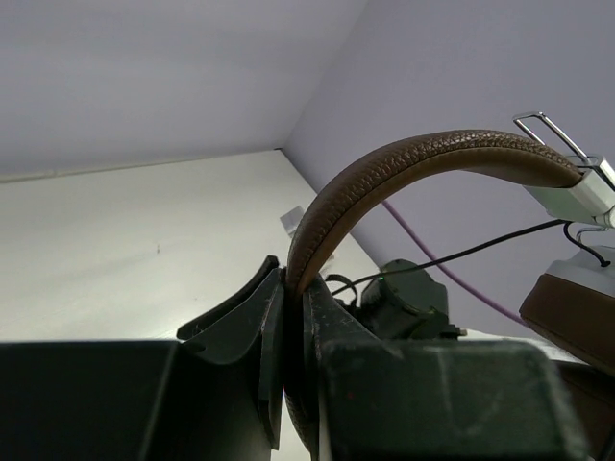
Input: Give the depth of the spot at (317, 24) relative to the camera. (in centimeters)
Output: approximately 75.0 centimeters
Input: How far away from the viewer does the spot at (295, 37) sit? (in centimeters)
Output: approximately 74.2 centimeters
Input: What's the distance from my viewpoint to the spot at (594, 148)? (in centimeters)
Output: approximately 59.6 centimeters
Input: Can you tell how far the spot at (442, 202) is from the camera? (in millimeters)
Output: approximately 781 millimeters
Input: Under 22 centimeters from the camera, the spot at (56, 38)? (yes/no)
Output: no
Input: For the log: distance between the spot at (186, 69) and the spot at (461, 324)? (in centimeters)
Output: approximately 74.9 centimeters
